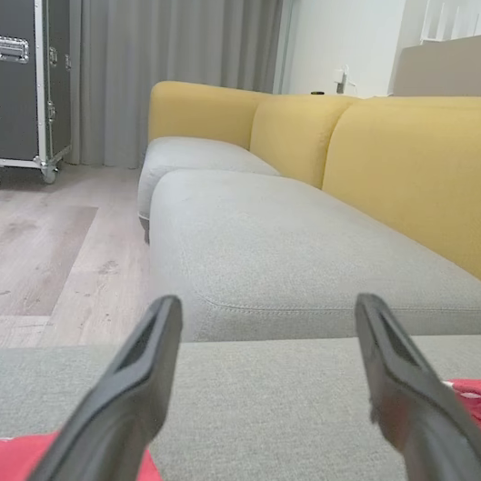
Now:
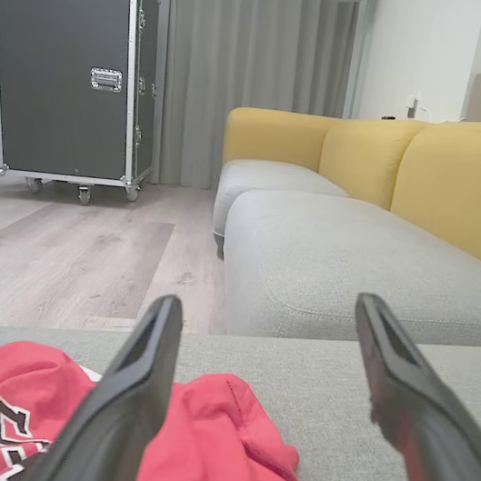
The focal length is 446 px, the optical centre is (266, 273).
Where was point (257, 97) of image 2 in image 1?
[183, 71]
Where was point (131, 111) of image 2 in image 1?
[41, 84]
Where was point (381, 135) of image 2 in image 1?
[310, 111]
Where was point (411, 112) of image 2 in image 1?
[340, 87]
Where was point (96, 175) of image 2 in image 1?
[5, 156]
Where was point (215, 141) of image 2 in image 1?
[140, 117]
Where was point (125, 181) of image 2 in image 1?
[40, 162]
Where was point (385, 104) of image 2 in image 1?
[315, 78]
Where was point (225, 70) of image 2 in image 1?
[147, 41]
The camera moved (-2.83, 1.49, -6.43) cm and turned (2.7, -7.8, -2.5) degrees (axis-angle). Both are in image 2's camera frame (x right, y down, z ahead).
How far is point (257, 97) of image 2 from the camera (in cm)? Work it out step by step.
Match in image 1: (183, 71)
Lens distortion: small
With the camera's turn undone = (183, 71) rotated by (-2.7, 7.8, 2.5) degrees = (254, 97)
Parallax in x = 254 − 257 = -3 px, too small to triangulate
Estimated depth ≈ 344.6 cm
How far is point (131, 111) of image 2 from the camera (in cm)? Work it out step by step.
Match in image 1: (41, 84)
Lens distortion: small
With the camera's turn undone = (41, 84) rotated by (-2.7, 7.8, 2.5) degrees = (123, 110)
Parallax in x = 123 − 131 = -8 px, too small to triangulate
Estimated depth ≈ 237.0 cm
